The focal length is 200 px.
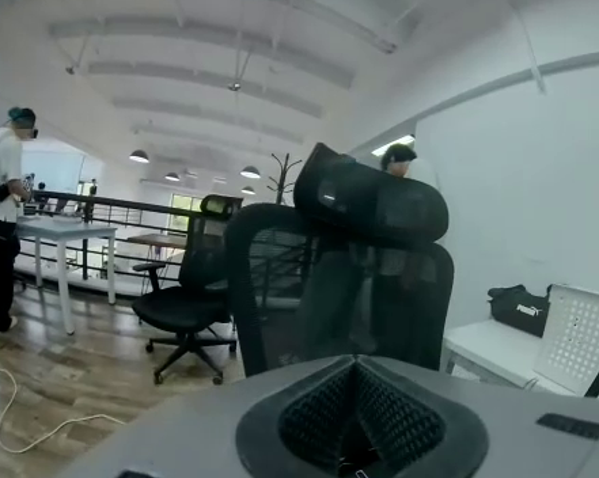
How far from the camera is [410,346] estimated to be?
37.3 centimetres

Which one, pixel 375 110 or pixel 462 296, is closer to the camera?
pixel 462 296

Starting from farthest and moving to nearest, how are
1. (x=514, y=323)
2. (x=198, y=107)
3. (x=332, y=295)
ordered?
(x=198, y=107) → (x=514, y=323) → (x=332, y=295)

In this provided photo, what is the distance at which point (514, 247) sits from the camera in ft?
2.104

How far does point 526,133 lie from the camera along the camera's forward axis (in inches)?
23.30

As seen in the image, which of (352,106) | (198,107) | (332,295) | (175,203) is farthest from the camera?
(175,203)

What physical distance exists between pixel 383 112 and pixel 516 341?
2278 mm

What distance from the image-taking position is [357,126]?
95.08 inches

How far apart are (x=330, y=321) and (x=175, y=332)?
1020mm

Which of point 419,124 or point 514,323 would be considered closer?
point 514,323

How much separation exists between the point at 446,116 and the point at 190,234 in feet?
6.787

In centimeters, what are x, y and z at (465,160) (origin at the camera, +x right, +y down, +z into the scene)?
(99.1, -51.7, 97.2)

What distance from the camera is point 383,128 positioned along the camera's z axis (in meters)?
1.831

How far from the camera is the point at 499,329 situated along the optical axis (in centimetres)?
47.4

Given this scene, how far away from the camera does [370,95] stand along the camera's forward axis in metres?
2.227

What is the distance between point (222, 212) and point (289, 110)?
11.640 feet

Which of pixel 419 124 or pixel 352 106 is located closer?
pixel 419 124

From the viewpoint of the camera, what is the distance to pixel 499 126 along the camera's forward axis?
74.6 cm

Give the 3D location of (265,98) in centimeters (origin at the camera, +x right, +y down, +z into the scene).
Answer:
(-78.6, -277.2, 379.9)

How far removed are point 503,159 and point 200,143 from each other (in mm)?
6454

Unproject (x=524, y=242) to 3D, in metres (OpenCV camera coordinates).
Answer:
(1.017, -0.003, 0.590)

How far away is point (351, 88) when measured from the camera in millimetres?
2886

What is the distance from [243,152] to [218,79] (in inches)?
96.64
